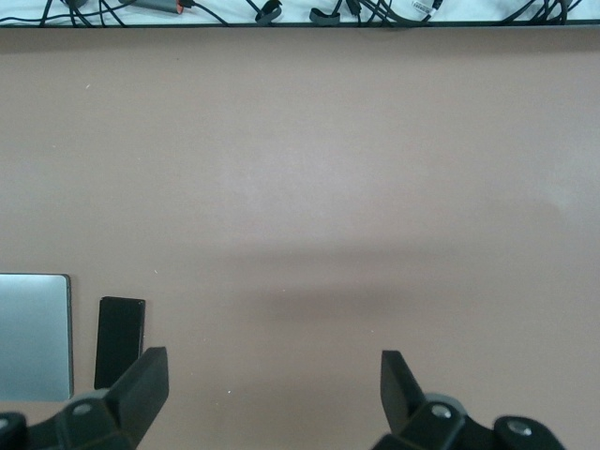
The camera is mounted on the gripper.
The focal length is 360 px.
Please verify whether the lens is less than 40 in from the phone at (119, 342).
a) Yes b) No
a)
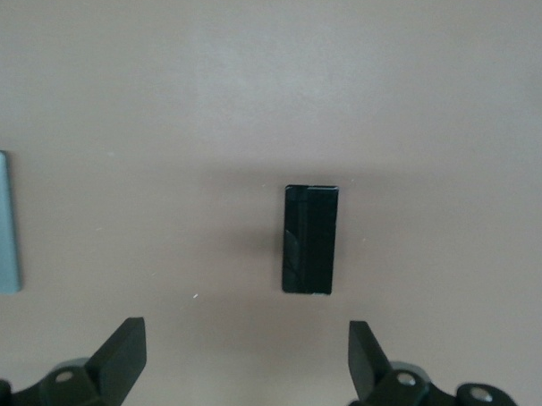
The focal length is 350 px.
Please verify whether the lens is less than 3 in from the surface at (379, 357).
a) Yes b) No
b)
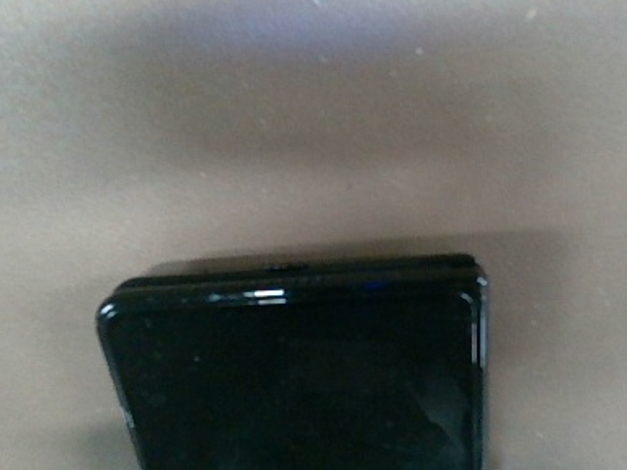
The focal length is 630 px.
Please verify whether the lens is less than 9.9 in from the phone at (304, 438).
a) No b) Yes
b)
